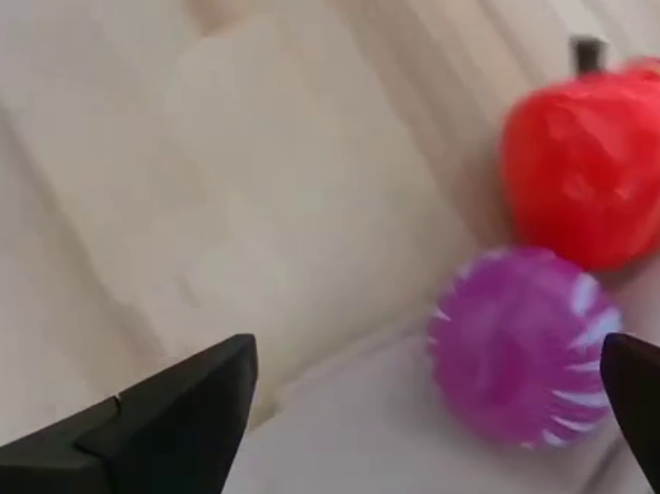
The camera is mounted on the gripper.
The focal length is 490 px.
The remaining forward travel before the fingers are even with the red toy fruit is 4 centimeters.
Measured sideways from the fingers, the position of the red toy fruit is 5 centimeters right.
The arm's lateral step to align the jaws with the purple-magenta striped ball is 2 centimeters right.
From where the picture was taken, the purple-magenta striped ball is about 12 centimeters away.
